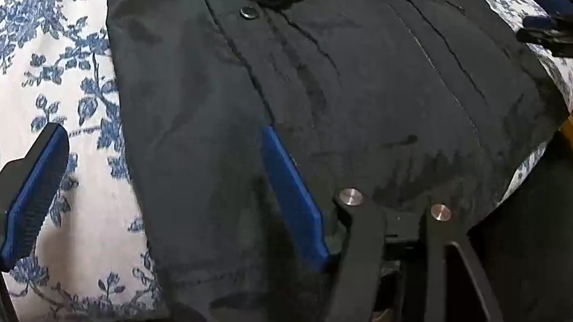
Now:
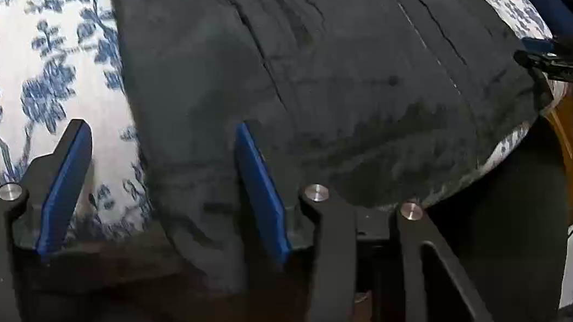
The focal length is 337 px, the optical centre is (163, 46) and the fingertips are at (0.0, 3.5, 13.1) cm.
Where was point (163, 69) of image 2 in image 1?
[170, 153]
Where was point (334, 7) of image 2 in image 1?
[348, 54]
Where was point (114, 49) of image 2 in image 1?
[117, 130]
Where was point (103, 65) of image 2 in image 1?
[107, 150]
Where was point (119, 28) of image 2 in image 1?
[121, 102]
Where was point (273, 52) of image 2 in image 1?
[286, 123]
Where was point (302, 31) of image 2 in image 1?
[316, 93]
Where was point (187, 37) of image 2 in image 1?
[194, 110]
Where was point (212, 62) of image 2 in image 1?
[221, 143]
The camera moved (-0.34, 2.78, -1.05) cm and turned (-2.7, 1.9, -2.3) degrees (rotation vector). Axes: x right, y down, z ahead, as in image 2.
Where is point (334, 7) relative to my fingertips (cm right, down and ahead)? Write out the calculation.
In image 1: (348, 54)
Lens distortion: too large to triangulate
Estimated depth ≈ 20.0 cm
Right of the camera ≈ 11.2 cm
Down from the camera ≈ -2.5 cm
From the fingertips = (right, down, depth) − fingertips = (11.2, -2.5, 20.0) − (0.0, 3.5, 13.1) = (11.2, -6.0, 6.9) cm
Between the fingers? no
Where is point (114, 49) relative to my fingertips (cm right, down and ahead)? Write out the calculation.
In image 1: (117, 130)
Lens distortion: small
Corrected for the turn = (117, 130) rotated by (2.7, -1.9, 2.3) degrees = (103, 112)
Shift in y = 112 − 49 = 63 px
Pixels from centre = 112 − 46 = 66 px
Depth = (focal length × move down − pixels from centre × move ahead) ÷ shift = (337 × 2.78 − 66 × (-1.05)) ÷ 63 = (936.86 − (-69.3)) ÷ 63 = 1006.16 ÷ 63 = 16.0 cm
Right of the camera = (x − centre x) × depth ÷ focal length = (114 − 163) × 16.0 ÷ 337 = -2.3 cm
Down from the camera = (y − centre y) × depth ÷ focal length = (49 − 46) × 16.0 ÷ 337 = 0.1 cm
From the fingertips = (right, down, depth) − fingertips = (-2.3, 0.1, 16.0) − (0.0, 3.5, 13.1) = (-2.3, -3.4, 2.9) cm
Between the fingers? no
